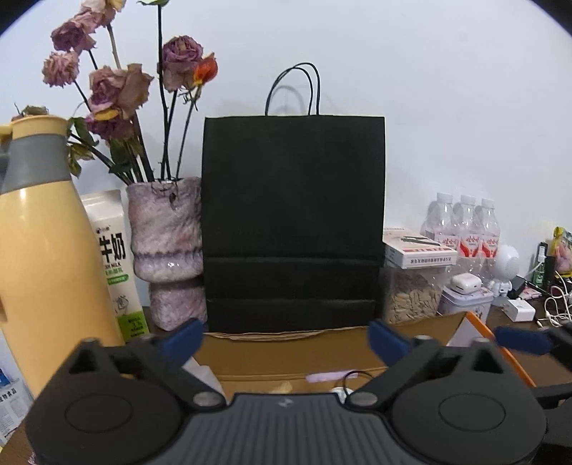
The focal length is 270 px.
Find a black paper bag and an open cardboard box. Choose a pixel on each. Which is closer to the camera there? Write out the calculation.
Black paper bag: pixel (293, 221), depth ≈ 35.5 cm
Open cardboard box: pixel (286, 361), depth ≈ 26.4 cm
Compare the depths: 26.4 < 35.5
Closer to the camera: open cardboard box
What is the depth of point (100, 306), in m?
0.200
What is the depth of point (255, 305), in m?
0.382
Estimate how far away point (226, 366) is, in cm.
26.3
